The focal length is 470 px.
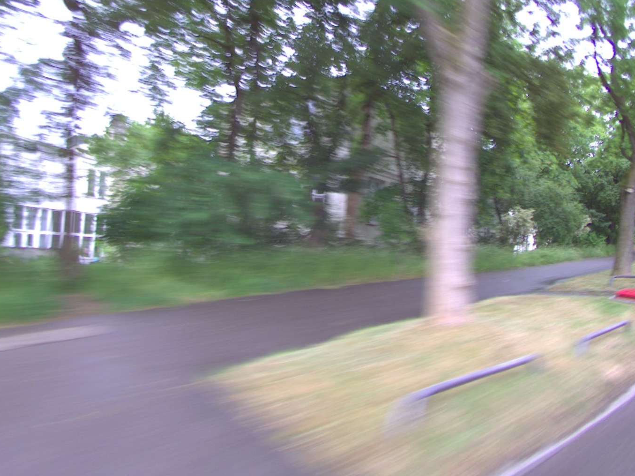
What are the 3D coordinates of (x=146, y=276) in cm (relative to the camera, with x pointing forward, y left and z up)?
(773, 289, -63)

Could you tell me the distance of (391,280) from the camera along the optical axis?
1158 centimetres

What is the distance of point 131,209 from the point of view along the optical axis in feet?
34.8

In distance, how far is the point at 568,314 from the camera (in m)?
7.21

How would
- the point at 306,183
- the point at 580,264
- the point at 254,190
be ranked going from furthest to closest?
the point at 580,264 > the point at 306,183 > the point at 254,190

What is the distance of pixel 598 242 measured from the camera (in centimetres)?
3441

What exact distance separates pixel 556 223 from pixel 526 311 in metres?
22.1

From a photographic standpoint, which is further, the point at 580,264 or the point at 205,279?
the point at 580,264

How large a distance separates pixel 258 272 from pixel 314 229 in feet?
9.54

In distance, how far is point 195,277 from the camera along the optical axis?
29.5 feet

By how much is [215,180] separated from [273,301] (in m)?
2.56

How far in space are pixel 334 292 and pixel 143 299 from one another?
3728 millimetres

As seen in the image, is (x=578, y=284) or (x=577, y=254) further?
(x=577, y=254)

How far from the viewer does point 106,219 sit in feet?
36.0

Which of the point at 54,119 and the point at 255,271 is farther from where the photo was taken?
the point at 54,119

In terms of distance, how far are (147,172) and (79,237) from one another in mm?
1912

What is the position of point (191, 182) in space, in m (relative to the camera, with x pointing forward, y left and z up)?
(9.77, 2.69, 1.15)

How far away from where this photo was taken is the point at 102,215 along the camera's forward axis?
36.2 feet

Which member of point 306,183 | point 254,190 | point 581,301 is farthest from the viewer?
point 306,183

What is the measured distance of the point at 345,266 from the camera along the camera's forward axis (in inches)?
440

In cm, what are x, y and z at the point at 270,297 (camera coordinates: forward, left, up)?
(830, 86, -102)

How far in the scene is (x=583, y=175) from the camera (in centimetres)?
3616

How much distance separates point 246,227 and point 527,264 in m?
13.8
